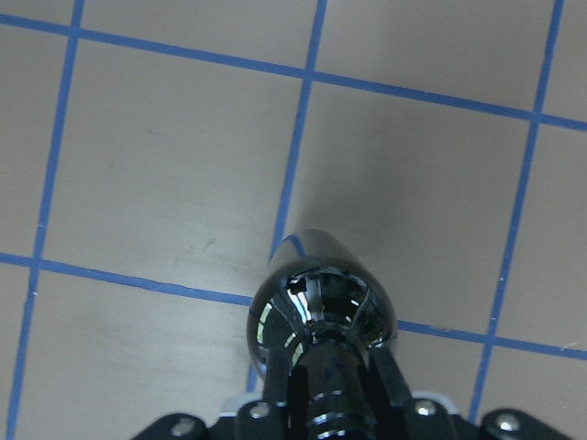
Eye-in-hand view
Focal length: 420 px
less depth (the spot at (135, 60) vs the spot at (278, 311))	the spot at (278, 311)
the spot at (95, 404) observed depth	44.4 centimeters
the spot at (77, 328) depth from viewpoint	43.9 centimeters
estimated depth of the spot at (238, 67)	42.9 centimeters
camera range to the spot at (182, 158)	43.3 centimeters
